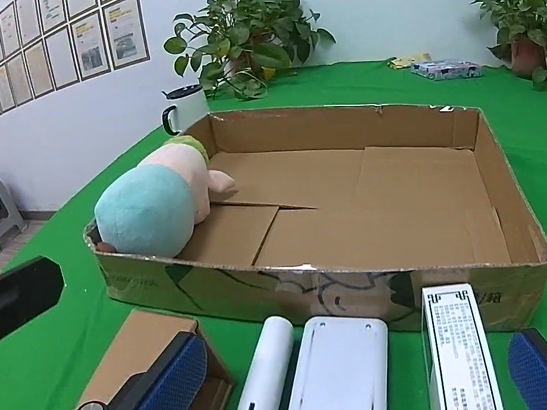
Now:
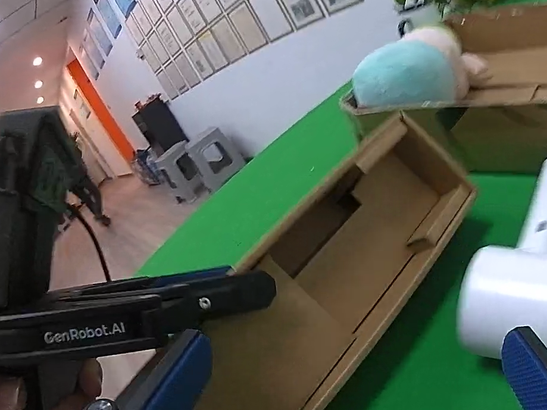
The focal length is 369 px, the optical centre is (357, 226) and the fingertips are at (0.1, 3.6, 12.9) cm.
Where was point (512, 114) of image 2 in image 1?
[234, 278]
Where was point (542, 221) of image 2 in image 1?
[253, 402]
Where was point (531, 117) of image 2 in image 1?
[252, 283]
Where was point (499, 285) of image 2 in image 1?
out of view
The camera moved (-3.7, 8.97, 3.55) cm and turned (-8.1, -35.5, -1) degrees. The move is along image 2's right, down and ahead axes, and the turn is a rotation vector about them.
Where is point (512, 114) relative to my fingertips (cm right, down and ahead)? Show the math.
In image 1: (234, 278)
Lens distortion: too large to triangulate
Depth: about 27.2 cm
Right of the camera: about 12.6 cm
Down from the camera: about -9.1 cm
Offset = (right, down, depth) - fingertips = (12.6, -9.1, 27.2) - (0.1, 3.6, 12.9) = (12.5, -12.7, 14.3) cm
Between the fingers? no
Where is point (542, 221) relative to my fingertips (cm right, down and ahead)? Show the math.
In image 1: (253, 402)
Lens distortion: too large to triangulate
Depth: about 20.6 cm
Right of the camera: about 11.3 cm
Down from the camera: about -0.3 cm
Offset = (right, down, depth) - fingertips = (11.3, -0.3, 20.6) - (0.1, 3.6, 12.9) = (11.2, -3.9, 7.7) cm
Between the fingers? no
